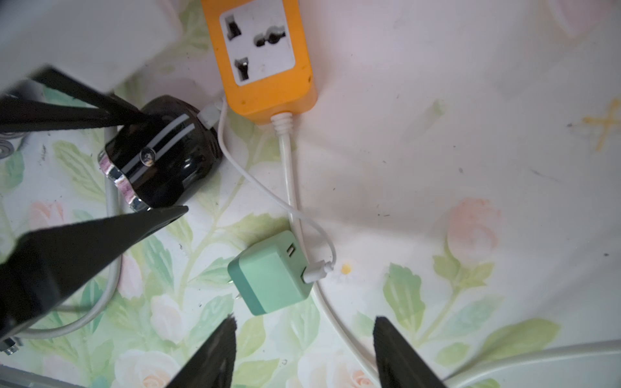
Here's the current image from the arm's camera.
**Question:** Hey, is the green adapter at (269, 272) within 96 mm of your fingertips right now?
**Answer:** yes

